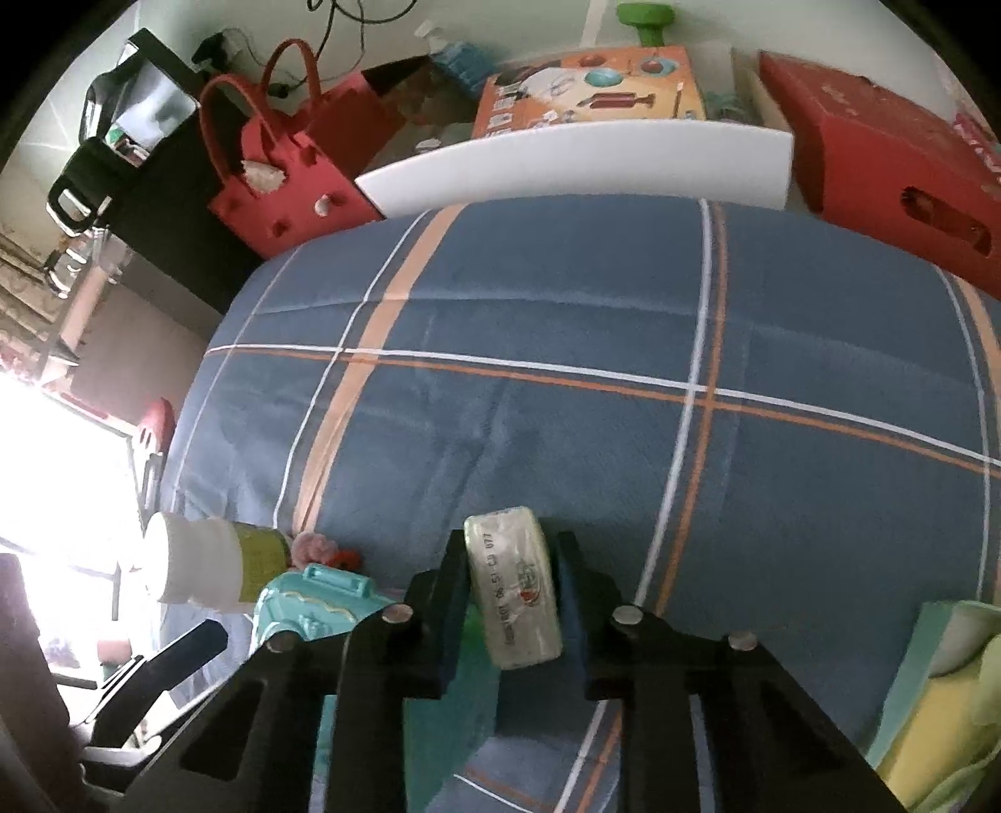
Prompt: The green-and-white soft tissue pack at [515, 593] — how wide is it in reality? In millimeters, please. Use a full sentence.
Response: The width of the green-and-white soft tissue pack at [515, 593] is 23 millimeters.

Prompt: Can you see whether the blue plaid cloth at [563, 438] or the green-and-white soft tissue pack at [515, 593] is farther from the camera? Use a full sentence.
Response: Comparing how far the blue plaid cloth at [563, 438] and the green-and-white soft tissue pack at [515, 593] are from the camera, the farther is the blue plaid cloth.

